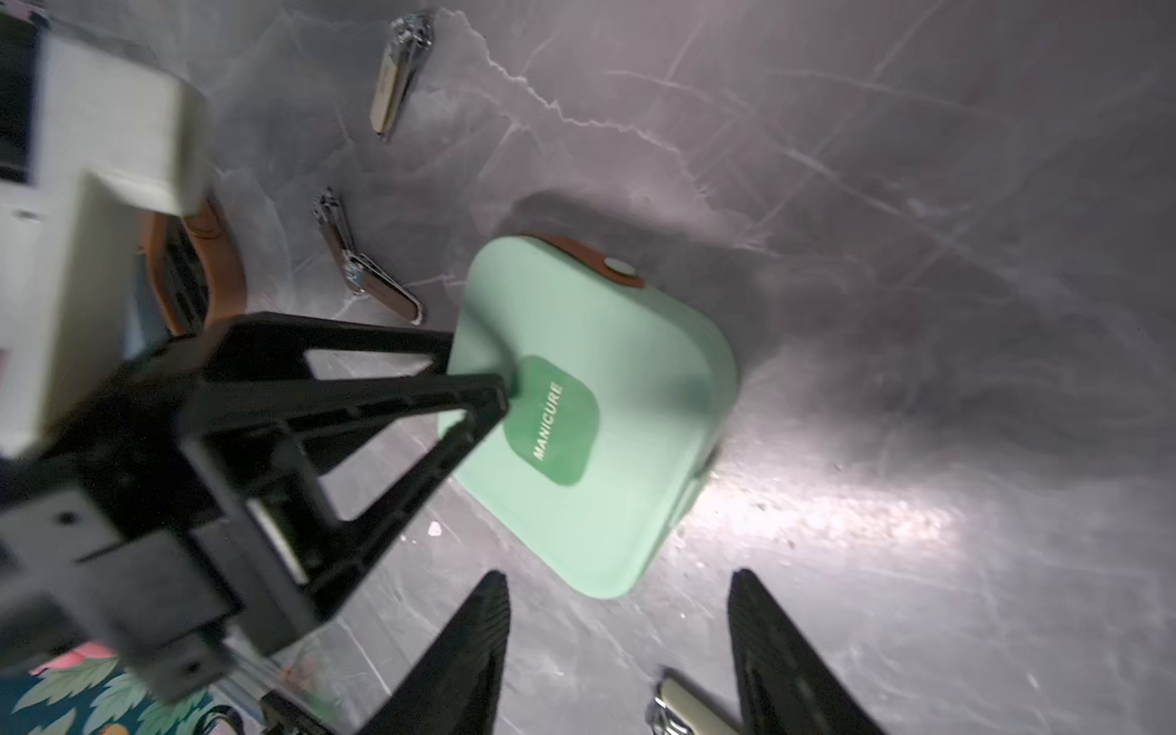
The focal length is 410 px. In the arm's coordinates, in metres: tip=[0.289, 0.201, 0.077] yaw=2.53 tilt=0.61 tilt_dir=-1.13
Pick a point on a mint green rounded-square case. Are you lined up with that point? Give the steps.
Mint green rounded-square case: pixel (614, 363)
Going straight down, the gripper lands at: (662, 519)
Gap right in the picture ~ -0.016 m
Gap up in the picture ~ 0.044 m
Picture right, in the arm's axes = (cos(yaw), sin(yaw)) = (cos(2.53), sin(2.53)) = (-0.819, 0.574)
Picture up, in the arm's axes = (-sin(yaw), cos(yaw)) = (-0.574, -0.819)
Move = gap right * picture right + gap up * picture up = -0.016 * (-0.819, 0.574) + 0.044 * (-0.574, -0.819) = (-0.012, -0.045) m
Target = tip + move = (0.289, 0.201) + (-0.012, -0.045) = (0.277, 0.156) m
Distance to move = sqrt((-0.012)**2 + (-0.045)**2) = 0.047 m
Lined up (within 0.02 m)? 0.047 >= 0.02, so no
